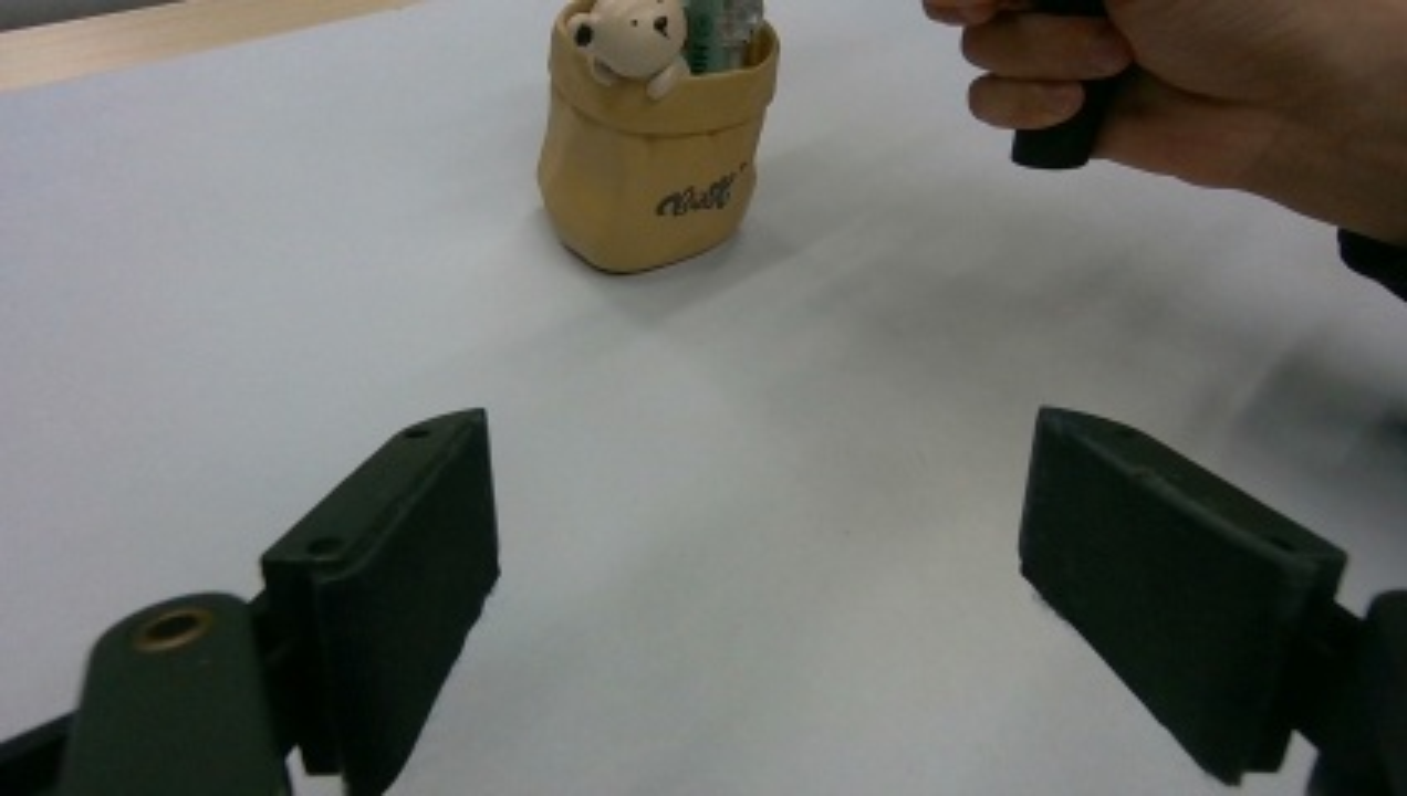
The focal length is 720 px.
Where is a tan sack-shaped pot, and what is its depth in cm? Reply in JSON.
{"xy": [648, 170], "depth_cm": 23.8}
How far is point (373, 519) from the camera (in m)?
0.070
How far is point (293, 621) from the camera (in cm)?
6.4
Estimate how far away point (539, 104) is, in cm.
34.1
